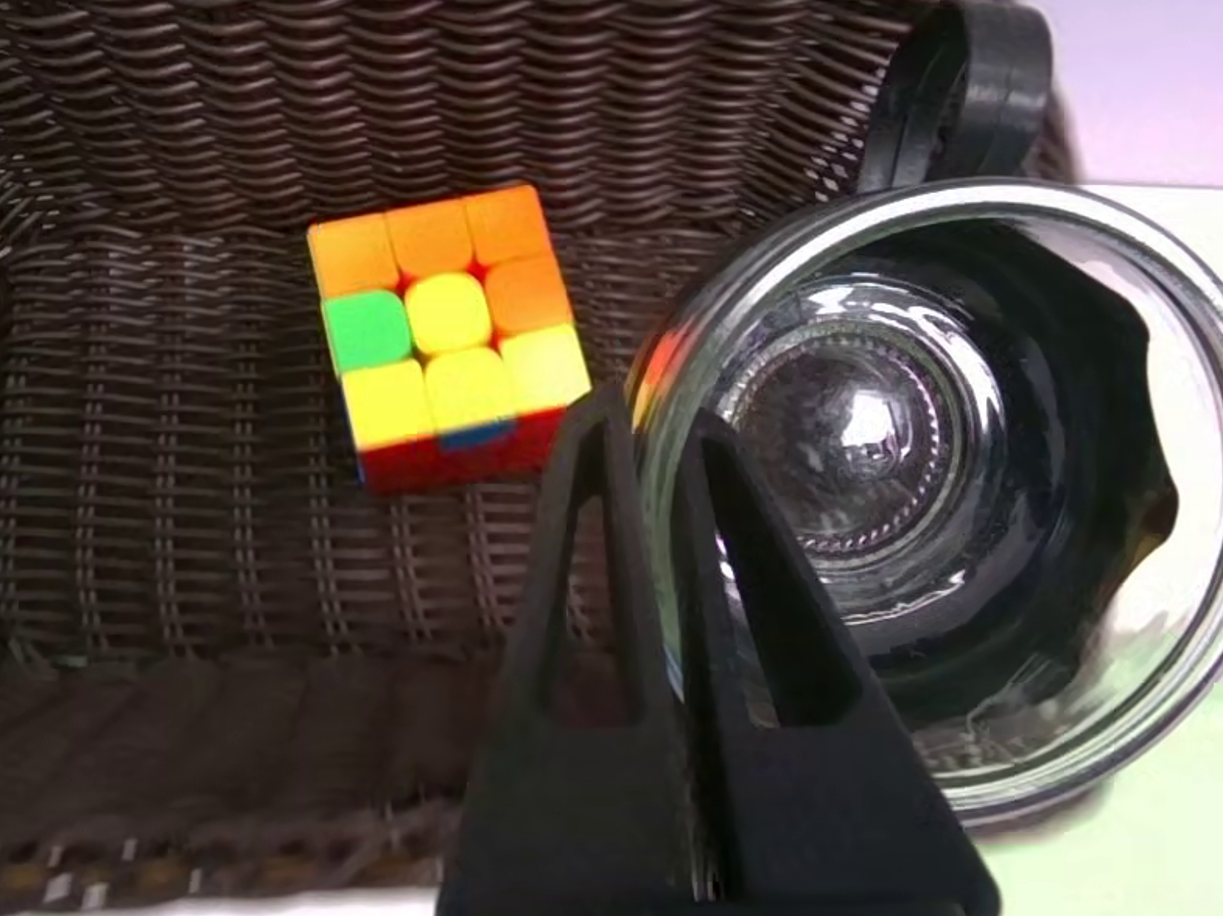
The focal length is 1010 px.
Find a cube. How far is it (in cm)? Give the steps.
Location: (445, 304)
Opposite edges: (333, 366), (571, 316)
Size in the image = √((571 − 333)² + (366 − 316)²) = 243 px
True size ≈ 5.6 cm
Distance from the camera = focal length × true size ÷ size in the image = 1010 × 5.6 ÷ 243 = 23.3 cm
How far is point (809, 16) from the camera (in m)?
0.24
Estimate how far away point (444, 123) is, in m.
0.27
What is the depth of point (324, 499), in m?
0.28
